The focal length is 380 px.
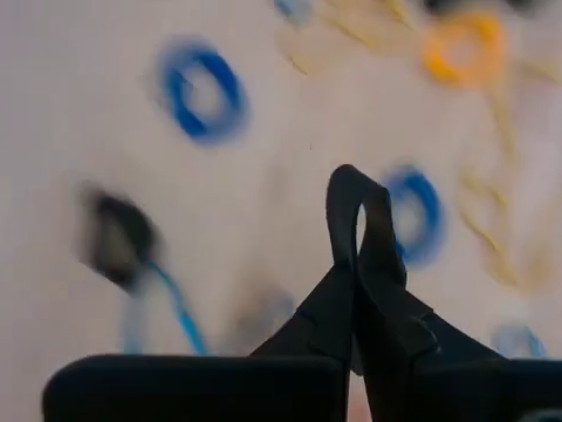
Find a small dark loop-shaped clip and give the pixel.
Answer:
[357, 199]

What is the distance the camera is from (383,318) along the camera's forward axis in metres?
0.072

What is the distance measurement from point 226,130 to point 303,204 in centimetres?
6.5

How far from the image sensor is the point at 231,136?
235mm

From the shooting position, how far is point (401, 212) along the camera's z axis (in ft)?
0.778

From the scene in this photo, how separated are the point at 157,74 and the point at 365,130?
13.2 centimetres

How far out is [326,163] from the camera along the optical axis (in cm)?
23.7

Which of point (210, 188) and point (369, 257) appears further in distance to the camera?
point (210, 188)

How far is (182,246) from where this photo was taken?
230mm

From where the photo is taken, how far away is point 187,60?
23.6 centimetres

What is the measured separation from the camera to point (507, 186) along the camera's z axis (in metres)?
0.242

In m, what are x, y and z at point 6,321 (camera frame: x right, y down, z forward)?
(-0.153, 0.062, 0.224)

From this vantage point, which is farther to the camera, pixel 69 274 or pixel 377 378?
pixel 69 274

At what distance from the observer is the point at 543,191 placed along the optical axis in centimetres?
24.3

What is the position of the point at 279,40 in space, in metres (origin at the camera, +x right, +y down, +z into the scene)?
(-0.001, -0.107, 0.239)

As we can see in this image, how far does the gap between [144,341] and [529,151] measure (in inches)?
10.83

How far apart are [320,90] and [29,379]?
9.36 inches

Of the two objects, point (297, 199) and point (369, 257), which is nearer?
point (369, 257)
